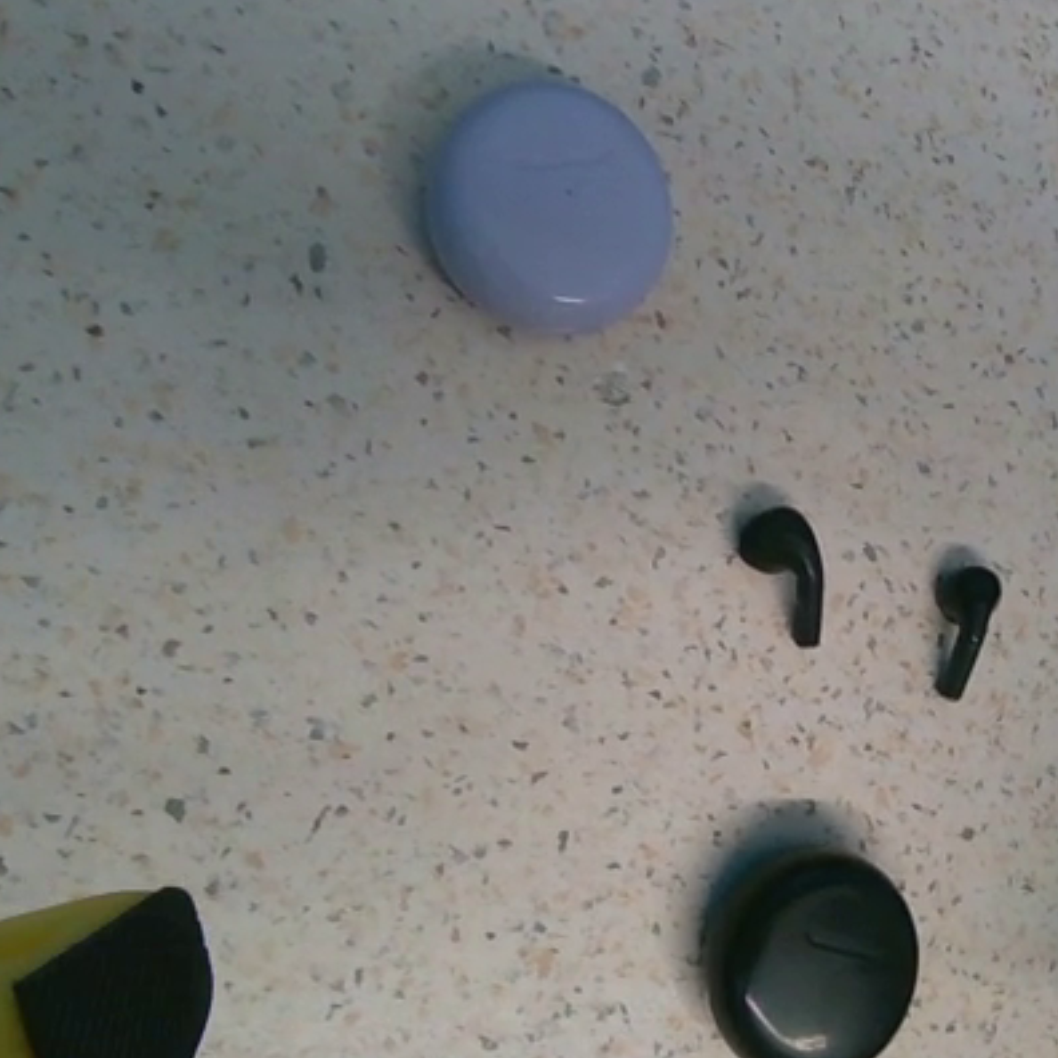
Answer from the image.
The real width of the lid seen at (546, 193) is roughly 4.7 centimeters.
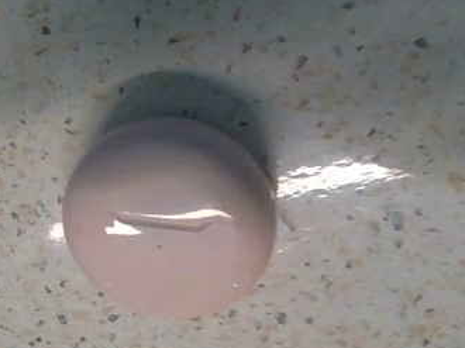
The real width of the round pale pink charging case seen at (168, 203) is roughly 4.8 centimeters.
